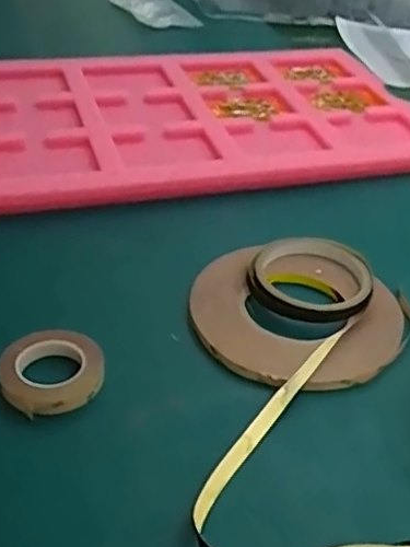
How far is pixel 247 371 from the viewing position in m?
0.415

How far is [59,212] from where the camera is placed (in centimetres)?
57.2

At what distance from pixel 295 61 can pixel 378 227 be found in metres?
0.311

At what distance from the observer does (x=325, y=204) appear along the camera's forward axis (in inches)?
24.79

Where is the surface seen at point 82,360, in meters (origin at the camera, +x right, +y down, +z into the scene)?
(-0.078, 0.056, 0.413)

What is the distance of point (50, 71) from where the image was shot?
76.6 cm

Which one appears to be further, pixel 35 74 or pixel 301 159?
pixel 35 74

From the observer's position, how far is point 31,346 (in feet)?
1.372

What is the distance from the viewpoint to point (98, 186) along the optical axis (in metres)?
0.577

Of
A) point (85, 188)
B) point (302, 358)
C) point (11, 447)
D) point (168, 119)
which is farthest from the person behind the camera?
point (168, 119)

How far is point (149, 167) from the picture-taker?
1.936 feet

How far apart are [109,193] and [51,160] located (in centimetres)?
7.1

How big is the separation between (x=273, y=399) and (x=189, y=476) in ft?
0.243

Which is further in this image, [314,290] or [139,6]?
[139,6]

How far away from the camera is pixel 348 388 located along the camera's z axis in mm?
419

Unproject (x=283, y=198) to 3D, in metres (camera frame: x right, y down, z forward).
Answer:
(0.075, -0.071, 0.622)

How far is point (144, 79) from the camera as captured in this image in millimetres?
781

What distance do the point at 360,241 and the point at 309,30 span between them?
21.14 inches

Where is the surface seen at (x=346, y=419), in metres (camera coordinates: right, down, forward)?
(0.089, 0.092, 0.401)

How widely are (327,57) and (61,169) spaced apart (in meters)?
0.414

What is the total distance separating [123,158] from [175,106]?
139mm

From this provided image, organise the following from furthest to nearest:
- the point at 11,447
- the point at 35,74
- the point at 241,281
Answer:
the point at 35,74
the point at 241,281
the point at 11,447

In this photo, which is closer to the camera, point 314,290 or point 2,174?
point 314,290
